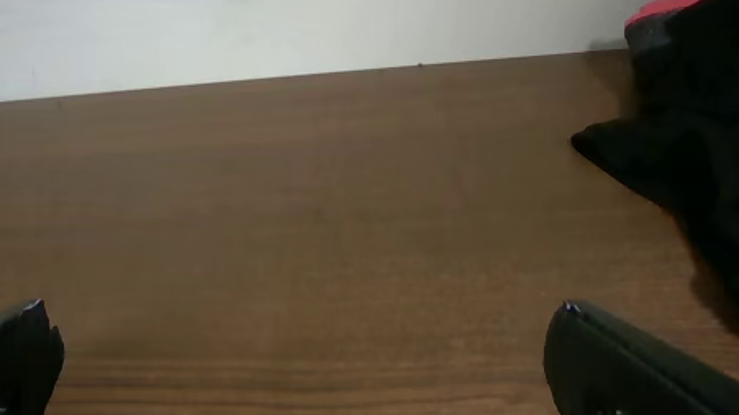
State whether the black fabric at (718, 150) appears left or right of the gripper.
right
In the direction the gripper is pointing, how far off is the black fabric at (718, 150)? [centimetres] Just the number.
24.0
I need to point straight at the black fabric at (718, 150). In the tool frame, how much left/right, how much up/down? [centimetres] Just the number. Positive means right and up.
27.3, -8.3
